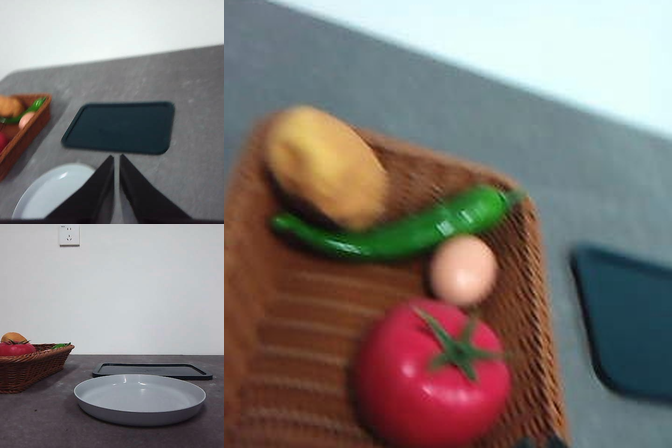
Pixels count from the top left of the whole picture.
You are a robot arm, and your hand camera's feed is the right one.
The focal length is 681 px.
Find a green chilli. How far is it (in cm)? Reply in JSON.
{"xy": [401, 230], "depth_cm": 46.0}
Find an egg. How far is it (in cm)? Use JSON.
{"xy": [462, 270], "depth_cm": 44.3}
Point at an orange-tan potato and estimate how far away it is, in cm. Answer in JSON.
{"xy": [326, 164], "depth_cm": 39.8}
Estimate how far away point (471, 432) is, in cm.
35.4
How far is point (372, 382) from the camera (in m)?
0.35
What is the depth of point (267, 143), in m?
0.40
